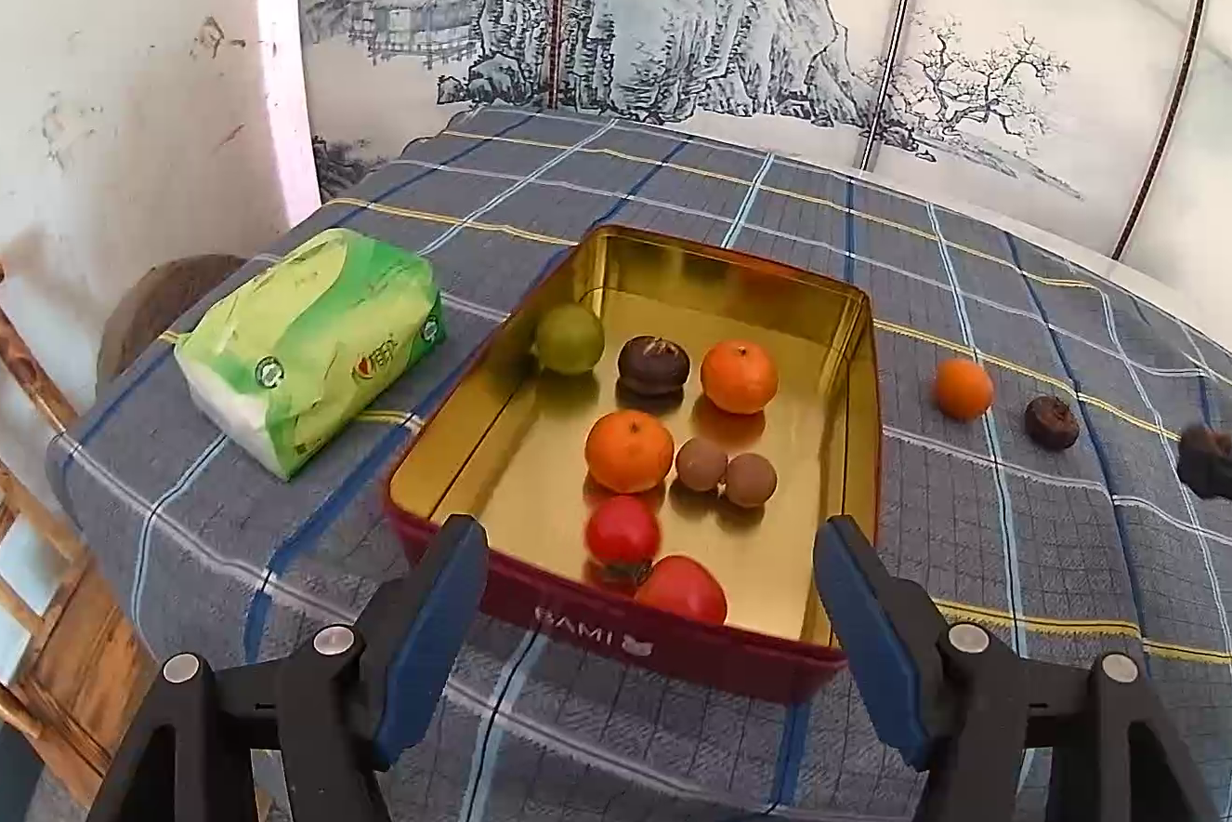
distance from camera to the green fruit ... 29.4 centimeters
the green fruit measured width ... 3.6 centimeters
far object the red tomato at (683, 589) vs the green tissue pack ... the green tissue pack
